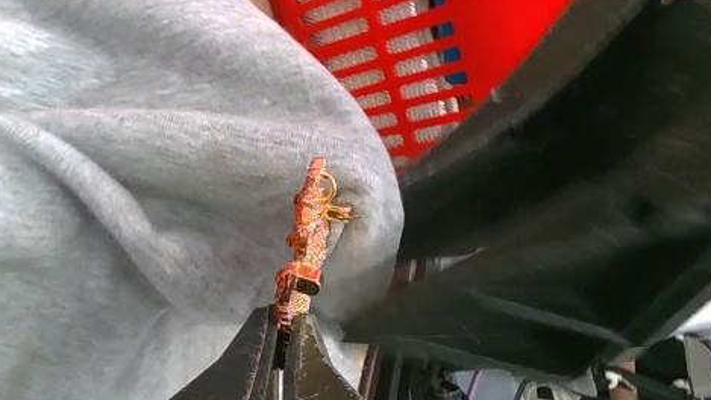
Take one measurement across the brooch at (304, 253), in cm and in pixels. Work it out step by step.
Physical size ≈ 3.4 cm
Edges: (276, 317), (336, 183)
Size in the image = √((336 - 276)² + (317 - 183)²) = 147 px
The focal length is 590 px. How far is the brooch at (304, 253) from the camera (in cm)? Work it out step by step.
Distance = focal length × physical size / size in the image = 590 × 3.4 / 147 = 13.6 cm
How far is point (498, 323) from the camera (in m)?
0.16
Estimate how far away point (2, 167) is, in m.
0.15
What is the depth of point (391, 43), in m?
0.37
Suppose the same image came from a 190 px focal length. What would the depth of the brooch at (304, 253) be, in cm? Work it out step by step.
Distance = focal length × physical size / size in the image = 190 × 3.4 / 147 = 4.4 cm
